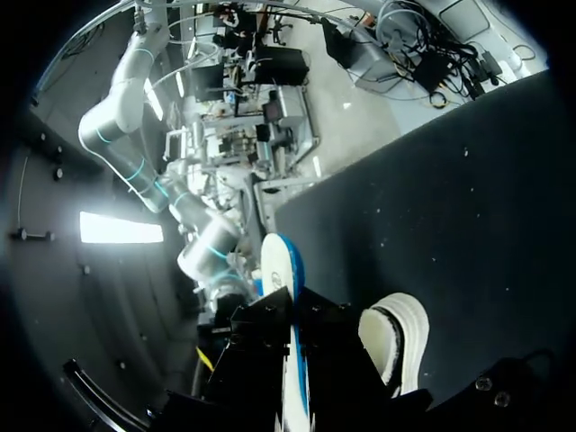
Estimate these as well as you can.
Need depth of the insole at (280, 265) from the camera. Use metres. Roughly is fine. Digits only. 0.12
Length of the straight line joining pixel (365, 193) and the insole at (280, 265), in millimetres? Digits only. 163
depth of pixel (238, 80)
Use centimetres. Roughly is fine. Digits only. 156
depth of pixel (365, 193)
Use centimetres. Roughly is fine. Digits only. 23
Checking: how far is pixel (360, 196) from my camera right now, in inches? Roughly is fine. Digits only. 9
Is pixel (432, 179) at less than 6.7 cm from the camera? no
